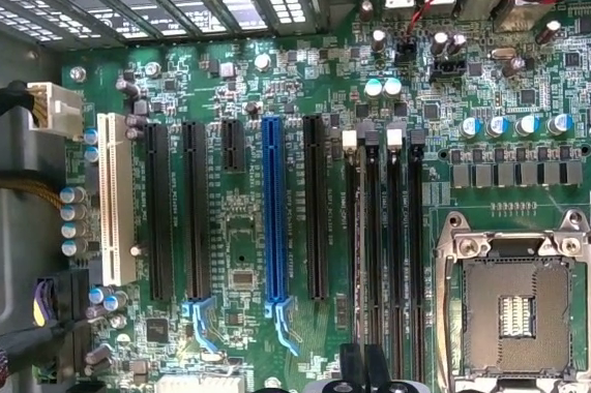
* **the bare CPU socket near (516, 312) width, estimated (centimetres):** 4.8
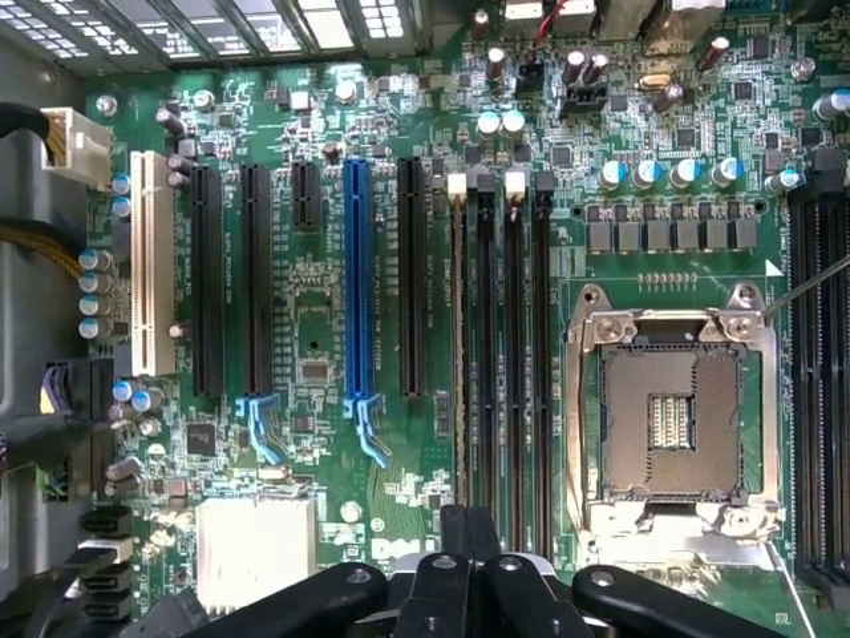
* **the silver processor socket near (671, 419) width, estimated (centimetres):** 7.8
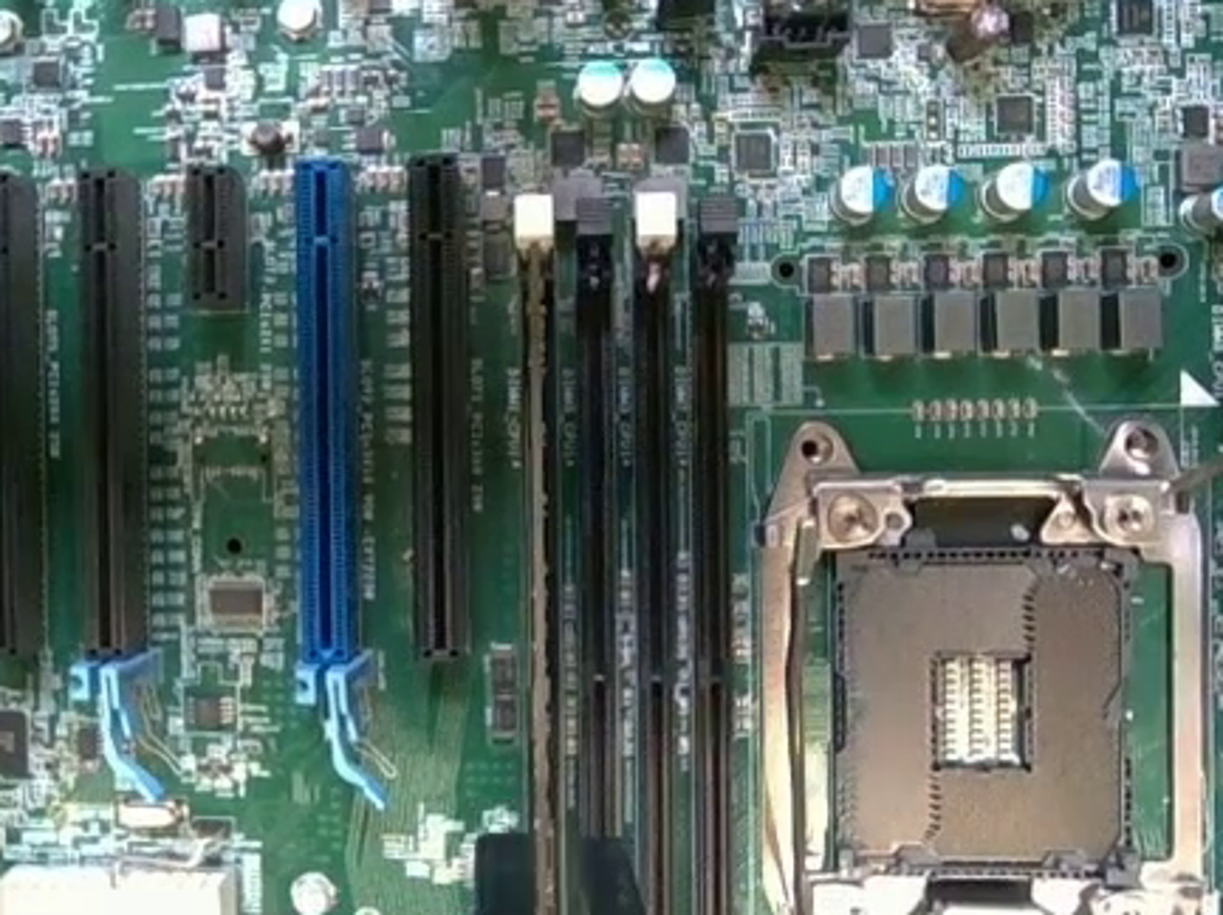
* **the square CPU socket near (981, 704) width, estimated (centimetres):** 4.9
